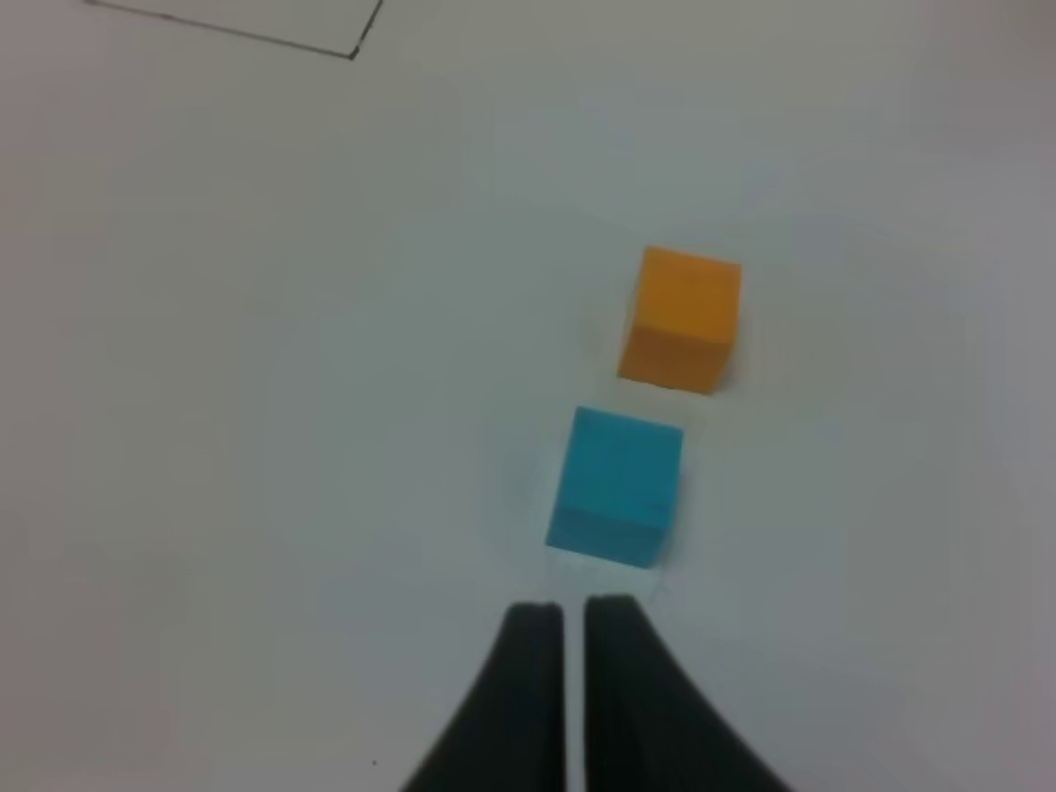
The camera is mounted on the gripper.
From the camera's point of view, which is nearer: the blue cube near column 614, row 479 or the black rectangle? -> The blue cube.
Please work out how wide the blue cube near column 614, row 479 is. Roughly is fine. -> 40 mm.
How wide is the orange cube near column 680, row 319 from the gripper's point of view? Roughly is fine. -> 41 mm.
